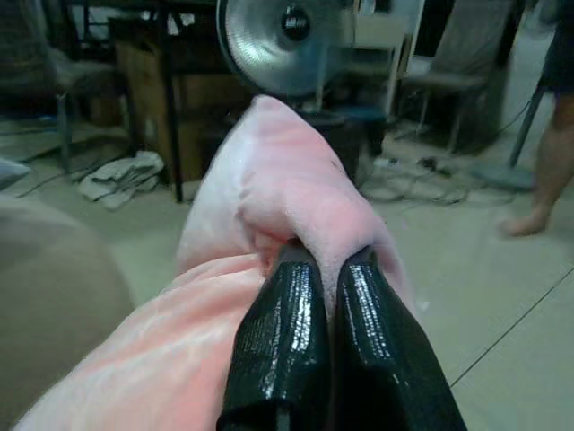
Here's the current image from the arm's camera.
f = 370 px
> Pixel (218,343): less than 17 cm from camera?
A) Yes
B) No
A
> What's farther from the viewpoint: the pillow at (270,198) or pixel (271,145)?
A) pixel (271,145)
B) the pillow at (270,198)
A
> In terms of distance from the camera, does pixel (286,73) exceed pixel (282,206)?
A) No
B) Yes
B
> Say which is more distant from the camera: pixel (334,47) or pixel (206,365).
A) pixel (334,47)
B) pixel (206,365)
A
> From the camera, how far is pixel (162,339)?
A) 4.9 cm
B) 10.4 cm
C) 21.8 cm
B
